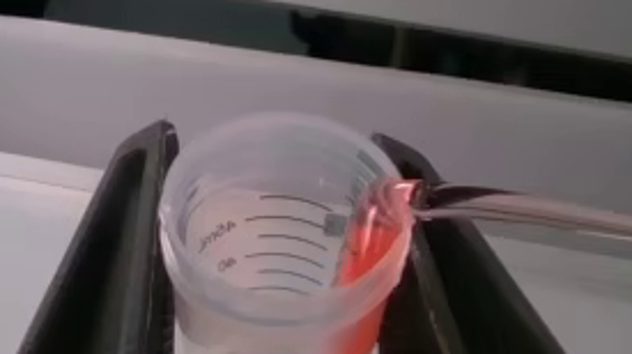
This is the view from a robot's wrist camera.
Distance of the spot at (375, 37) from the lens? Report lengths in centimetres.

~149.0 cm

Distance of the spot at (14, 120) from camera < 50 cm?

no

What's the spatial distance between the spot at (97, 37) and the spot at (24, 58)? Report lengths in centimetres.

~11.9 cm

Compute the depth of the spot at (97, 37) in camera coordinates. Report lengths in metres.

~1.034 m

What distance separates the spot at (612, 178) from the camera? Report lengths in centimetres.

~105.5 cm

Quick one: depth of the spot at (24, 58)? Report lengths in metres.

~1.044 m

